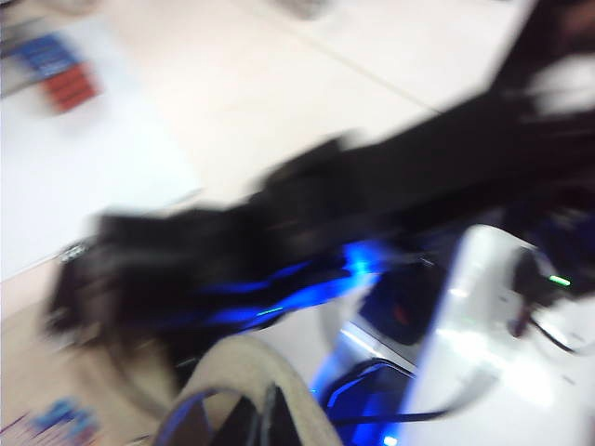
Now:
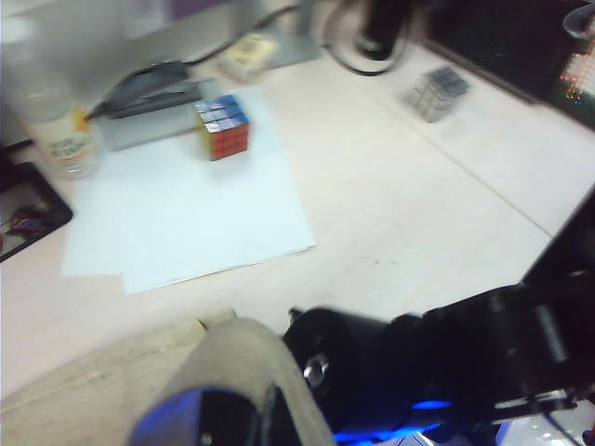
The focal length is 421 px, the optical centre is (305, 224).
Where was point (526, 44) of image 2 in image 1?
out of view
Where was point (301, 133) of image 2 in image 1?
[160, 61]
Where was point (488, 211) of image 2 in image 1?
[383, 109]
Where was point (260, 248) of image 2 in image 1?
[132, 205]
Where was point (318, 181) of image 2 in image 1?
[189, 114]
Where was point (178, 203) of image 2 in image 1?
[24, 174]
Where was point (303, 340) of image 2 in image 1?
moved
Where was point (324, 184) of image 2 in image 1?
[197, 116]
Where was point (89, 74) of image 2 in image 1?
out of view
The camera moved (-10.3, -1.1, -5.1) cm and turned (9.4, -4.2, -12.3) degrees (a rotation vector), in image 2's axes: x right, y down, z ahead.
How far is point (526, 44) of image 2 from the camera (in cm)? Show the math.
Match in image 1: out of view, so can't triangulate
Estimated depth ≈ 75.8 cm
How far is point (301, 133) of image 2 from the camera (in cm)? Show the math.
Match in image 1: (160, 61)
Lens distortion: small
Corrected for the turn = (160, 61) rotated by (-9.4, 4.2, 12.3) degrees = (228, 117)
Shift in x = 228 - 301 = -73 px
Pixels from centre = 228 - 305 = -77 px
Depth = (focal length · move right - pixels from centre · move ahead) / shift = (421 · (-10.3) - (-77) · (-5.1)) / (-73) = (-4336.3 - 392.7) / (-73) = -4729 / (-73) = 64.8 cm
